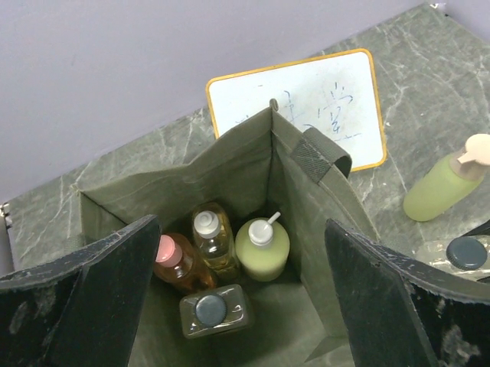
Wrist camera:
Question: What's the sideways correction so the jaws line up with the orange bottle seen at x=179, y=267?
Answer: left: 0.078 m

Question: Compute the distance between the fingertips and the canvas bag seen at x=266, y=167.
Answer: 0.236 m

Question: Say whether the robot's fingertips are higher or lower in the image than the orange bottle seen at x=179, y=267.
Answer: higher

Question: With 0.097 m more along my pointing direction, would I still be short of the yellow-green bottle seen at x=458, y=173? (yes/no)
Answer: yes

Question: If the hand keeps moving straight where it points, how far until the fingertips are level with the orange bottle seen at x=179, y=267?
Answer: 0.071 m

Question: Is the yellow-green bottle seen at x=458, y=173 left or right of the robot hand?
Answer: right

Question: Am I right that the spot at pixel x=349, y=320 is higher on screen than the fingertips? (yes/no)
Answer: no

